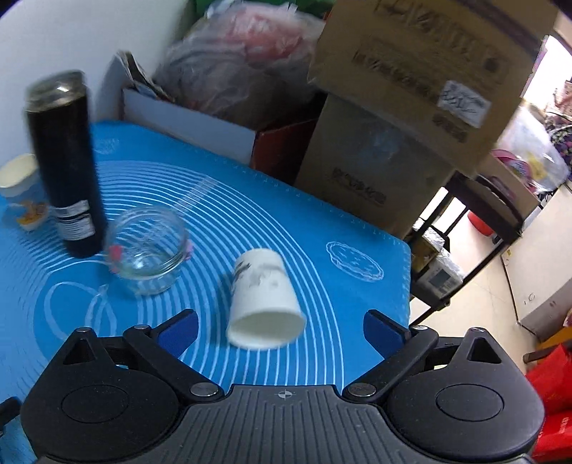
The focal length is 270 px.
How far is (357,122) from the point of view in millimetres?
383

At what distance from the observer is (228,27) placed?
0.367 metres

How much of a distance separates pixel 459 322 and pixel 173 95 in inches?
52.06

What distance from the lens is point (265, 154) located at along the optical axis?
1.472 ft

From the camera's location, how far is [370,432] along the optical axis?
0.043 meters

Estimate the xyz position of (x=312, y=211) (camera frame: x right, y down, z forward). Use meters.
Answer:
(0.040, -0.060, 0.408)

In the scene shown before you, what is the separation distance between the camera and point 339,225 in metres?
0.405

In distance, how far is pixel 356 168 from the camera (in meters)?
0.434

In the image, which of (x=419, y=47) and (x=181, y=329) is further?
(x=419, y=47)

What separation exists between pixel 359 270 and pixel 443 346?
0.910 ft

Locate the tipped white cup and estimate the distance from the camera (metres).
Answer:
(263, 300), 0.208 metres

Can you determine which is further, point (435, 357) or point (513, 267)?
point (513, 267)

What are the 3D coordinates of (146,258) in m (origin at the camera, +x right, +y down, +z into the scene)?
(-0.156, 0.009, 0.270)

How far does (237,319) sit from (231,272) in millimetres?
97

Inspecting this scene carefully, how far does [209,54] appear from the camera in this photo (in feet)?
1.274

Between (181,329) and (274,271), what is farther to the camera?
(274,271)

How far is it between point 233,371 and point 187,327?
0.424 feet

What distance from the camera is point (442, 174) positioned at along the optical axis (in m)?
0.368
